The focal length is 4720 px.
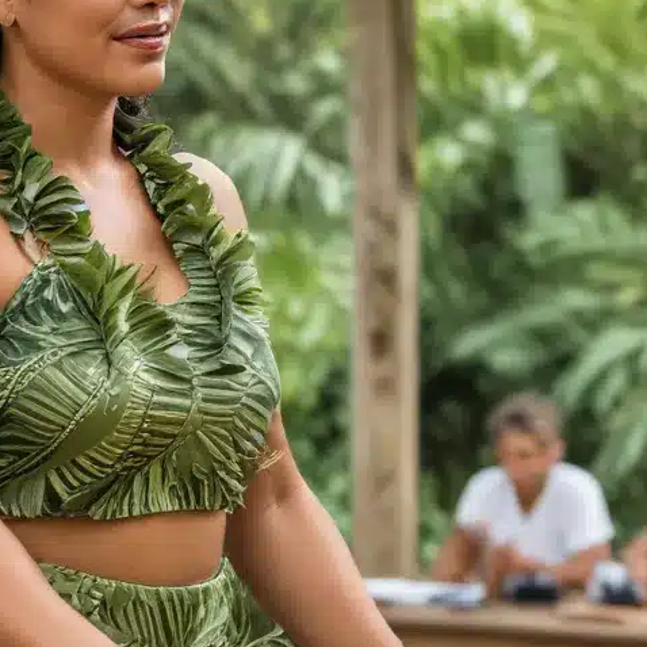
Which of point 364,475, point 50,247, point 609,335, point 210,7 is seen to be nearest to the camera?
point 50,247

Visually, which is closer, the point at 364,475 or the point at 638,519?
the point at 364,475

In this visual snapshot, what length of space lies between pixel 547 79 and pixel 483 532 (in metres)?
10.8

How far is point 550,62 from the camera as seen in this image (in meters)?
22.9

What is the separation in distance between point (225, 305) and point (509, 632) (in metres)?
6.63

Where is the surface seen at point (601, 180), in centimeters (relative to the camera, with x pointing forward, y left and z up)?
(2220, -131, 67)

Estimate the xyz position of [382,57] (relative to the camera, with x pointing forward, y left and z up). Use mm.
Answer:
(12468, -155, 701)

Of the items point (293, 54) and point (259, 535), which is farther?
point (293, 54)

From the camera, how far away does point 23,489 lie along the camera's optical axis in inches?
145

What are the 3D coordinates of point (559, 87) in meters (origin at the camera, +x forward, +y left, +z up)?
(22.65, -1.13, 1.13)

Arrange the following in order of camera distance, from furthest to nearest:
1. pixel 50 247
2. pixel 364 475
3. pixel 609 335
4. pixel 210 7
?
pixel 210 7, pixel 609 335, pixel 364 475, pixel 50 247

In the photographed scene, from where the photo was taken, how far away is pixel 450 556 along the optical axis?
12.2 metres

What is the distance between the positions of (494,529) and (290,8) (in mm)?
12324

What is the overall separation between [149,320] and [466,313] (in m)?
17.8

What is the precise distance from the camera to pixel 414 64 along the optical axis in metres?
12.4

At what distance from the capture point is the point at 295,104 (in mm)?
24142

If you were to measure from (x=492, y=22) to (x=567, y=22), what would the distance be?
1.42 feet

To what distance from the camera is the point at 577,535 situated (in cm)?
1205

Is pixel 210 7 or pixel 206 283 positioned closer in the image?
pixel 206 283

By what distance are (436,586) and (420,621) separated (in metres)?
0.37

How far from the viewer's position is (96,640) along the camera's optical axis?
343 cm

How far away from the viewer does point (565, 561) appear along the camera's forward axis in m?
12.1

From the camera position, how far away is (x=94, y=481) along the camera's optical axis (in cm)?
368
